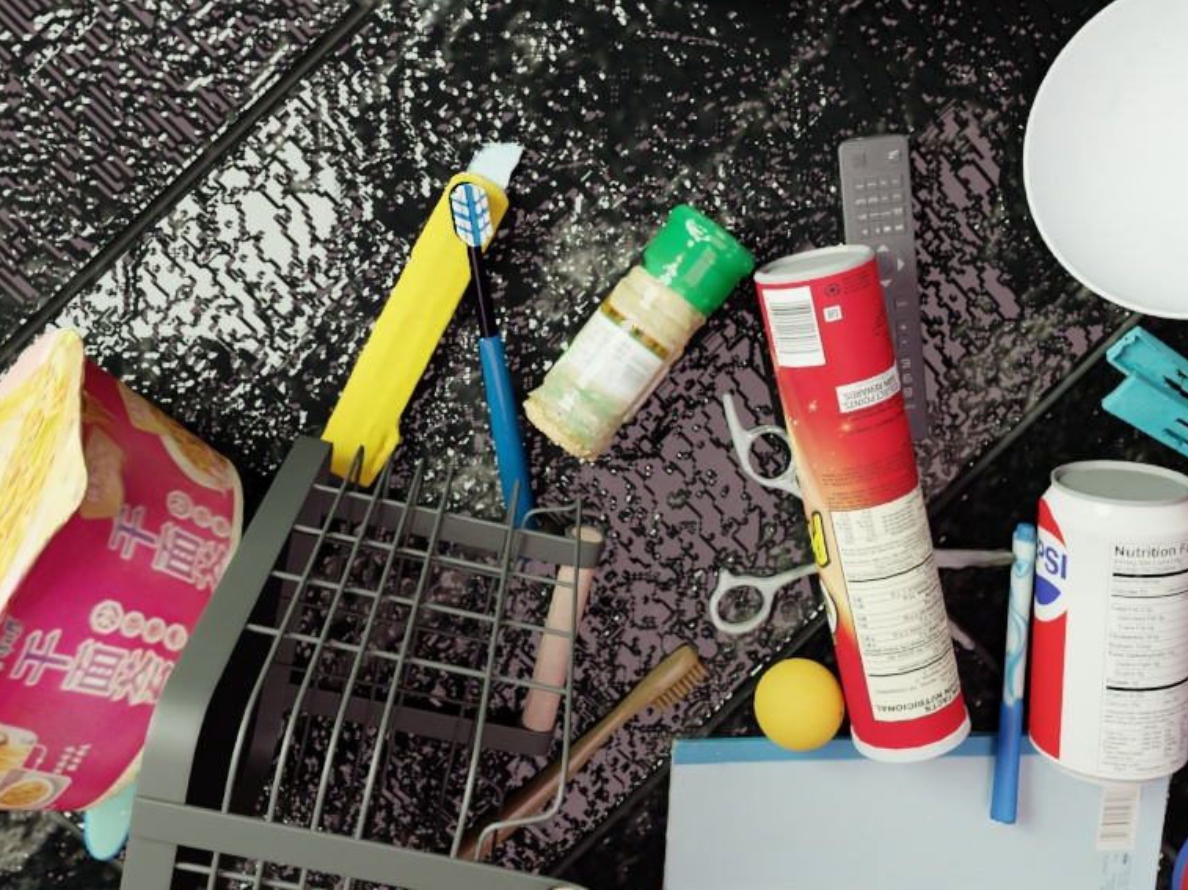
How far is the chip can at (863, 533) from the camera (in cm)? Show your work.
Edge pixels: (811, 250), (915, 760)
Real size parallel to the image plane ~ 22.1 cm
Size in the image = sqrt((915 - 811)**2 + (760 - 250)**2) = 520 px
Focal length ~ 1440 px
Distance = focal length * real size / size in the image = 1440 * 22.1 / 520 = 61.2 cm
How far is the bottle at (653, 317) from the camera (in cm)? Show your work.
Edge pixels: (723, 228), (549, 440)
Real size parallel to the image plane ~ 11.4 cm
Size in the image = sqrt((723 - 549)**2 + (440 - 228)**2) = 274 px
Distance = focal length * real size / size in the image = 1440 * 11.4 / 274 = 59.9 cm
